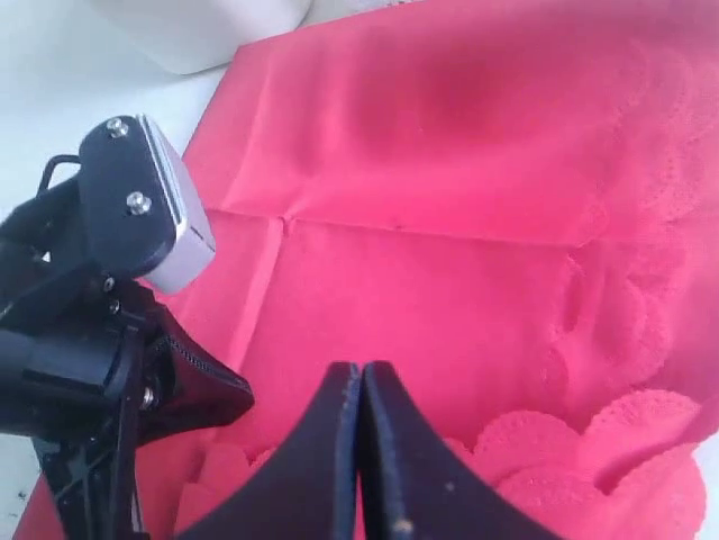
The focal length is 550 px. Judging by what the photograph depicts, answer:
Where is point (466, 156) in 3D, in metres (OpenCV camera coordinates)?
(0.056, -0.046, 0.282)

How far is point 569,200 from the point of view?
246 millimetres

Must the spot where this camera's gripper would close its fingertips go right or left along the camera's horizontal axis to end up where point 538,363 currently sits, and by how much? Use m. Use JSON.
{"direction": "right", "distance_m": 0.074}

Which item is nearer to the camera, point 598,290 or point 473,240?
point 598,290

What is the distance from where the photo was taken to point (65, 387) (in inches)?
7.14

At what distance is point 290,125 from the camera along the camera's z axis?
1.180 ft

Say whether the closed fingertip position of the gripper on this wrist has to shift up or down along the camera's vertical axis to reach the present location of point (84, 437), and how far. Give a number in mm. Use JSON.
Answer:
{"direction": "down", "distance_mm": 34}

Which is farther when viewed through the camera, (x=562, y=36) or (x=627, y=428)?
(x=562, y=36)

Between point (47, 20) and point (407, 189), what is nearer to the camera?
point (407, 189)

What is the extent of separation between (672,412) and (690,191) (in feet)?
0.290

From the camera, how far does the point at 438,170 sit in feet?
0.944

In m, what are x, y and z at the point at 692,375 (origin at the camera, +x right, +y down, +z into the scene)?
(0.119, 0.045, 0.199)

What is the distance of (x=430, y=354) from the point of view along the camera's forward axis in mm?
251

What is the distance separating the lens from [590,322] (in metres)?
0.223

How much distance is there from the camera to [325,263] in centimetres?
30.1

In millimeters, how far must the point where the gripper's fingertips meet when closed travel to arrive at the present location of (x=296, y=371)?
168

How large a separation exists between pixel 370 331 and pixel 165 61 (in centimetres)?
30.6

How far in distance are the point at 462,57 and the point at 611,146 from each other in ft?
0.326

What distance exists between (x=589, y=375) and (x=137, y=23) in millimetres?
382

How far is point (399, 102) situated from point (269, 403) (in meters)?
0.180

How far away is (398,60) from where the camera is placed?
32.8cm

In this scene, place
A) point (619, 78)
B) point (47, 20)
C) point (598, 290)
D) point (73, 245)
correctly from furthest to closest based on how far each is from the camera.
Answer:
point (47, 20)
point (619, 78)
point (598, 290)
point (73, 245)

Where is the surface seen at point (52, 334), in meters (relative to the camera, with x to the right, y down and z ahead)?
(-0.099, 0.028, 0.181)

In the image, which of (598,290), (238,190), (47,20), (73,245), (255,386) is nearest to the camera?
(73,245)

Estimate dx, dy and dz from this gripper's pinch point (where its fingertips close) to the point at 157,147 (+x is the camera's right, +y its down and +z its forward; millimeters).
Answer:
(-63, -64, 57)

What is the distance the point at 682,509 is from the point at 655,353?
0.172 ft

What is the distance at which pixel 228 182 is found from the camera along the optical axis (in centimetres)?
36.6
